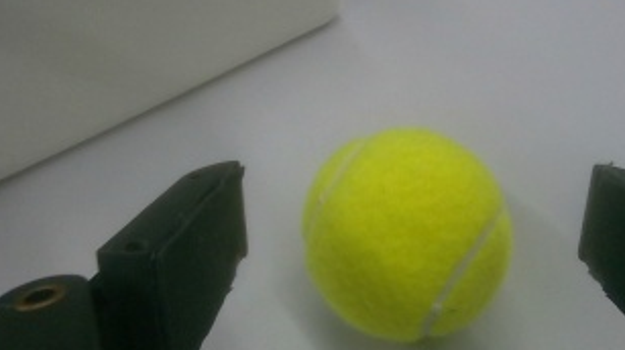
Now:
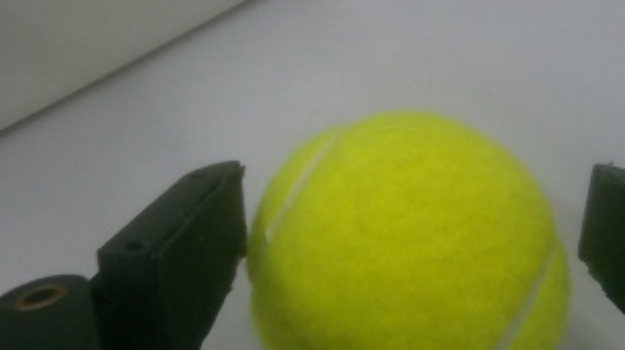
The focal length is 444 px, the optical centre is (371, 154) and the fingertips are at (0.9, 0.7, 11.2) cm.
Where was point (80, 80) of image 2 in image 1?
[149, 102]
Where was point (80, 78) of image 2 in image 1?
[149, 100]
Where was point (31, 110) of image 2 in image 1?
[108, 125]
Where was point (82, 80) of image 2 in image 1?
[150, 102]
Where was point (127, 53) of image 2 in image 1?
[187, 82]
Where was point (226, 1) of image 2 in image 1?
[267, 44]
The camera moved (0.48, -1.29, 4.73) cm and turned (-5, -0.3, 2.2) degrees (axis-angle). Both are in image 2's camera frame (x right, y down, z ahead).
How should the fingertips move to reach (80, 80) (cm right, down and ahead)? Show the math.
Match in image 1: (149, 102)
Lens distortion: small
Corrected for the turn = (149, 102) rotated by (5, 0.3, -2.2) degrees = (146, 71)
Shift in x = 146 - 80 = 66 px
Pixels from centre = 146 - 371 = -225 px
Depth = (focal length * move right - pixels from centre * move ahead) / shift = (444 * 0.48 - (-225) * 4.73) / 66 = (213.12 - (-1064.25)) / 66 = 1277.37 / 66 = 19.4 cm
Right of the camera = (x - centre x) * depth / focal length = (80 - 371) * 19.4 / 444 = -12.7 cm
Down from the camera = (y - centre y) * depth / focal length = (80 - 154) * 19.4 / 444 = -3.2 cm
Offset = (right, down, depth) - fingertips = (-12.7, -3.2, 19.4) - (0.9, 0.7, 11.2) = (-13.6, -3.9, 8.2) cm
Would the fingertips close on that exact spot? no
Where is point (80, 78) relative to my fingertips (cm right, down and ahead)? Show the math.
Match in image 1: (149, 100)
Lens distortion: small
Corrected for the turn = (149, 100) rotated by (5, 0.3, -2.2) degrees = (146, 69)
Shift in x = 146 - 80 = 66 px
Pixels from centre = 146 - 371 = -225 px
Depth = (focal length * move right - pixels from centre * move ahead) / shift = (444 * 0.48 - (-225) * 4.73) / 66 = (213.12 - (-1064.25)) / 66 = 1277.37 / 66 = 19.4 cm
Right of the camera = (x - centre x) * depth / focal length = (80 - 371) * 19.4 / 444 = -12.7 cm
Down from the camera = (y - centre y) * depth / focal length = (78 - 154) * 19.4 / 444 = -3.3 cm
Offset = (right, down, depth) - fingertips = (-12.7, -3.3, 19.4) - (0.9, 0.7, 11.2) = (-13.6, -4.0, 8.2) cm
Would the fingertips close on that exact spot? no
